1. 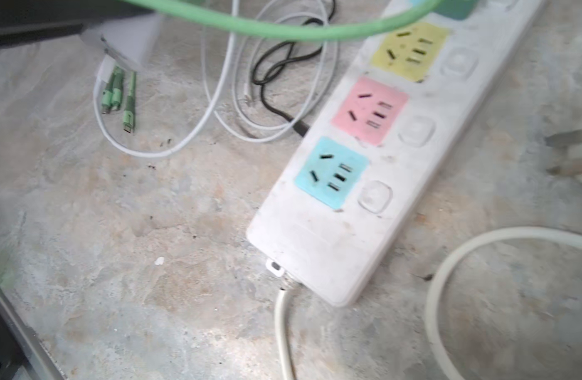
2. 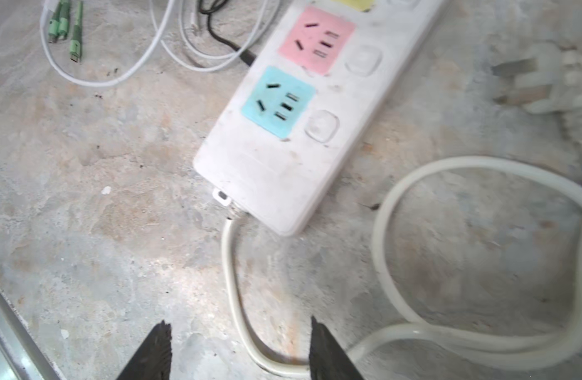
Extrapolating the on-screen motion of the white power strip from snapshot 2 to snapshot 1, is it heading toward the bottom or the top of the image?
The bottom

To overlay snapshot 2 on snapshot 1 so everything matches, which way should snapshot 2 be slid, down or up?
Down

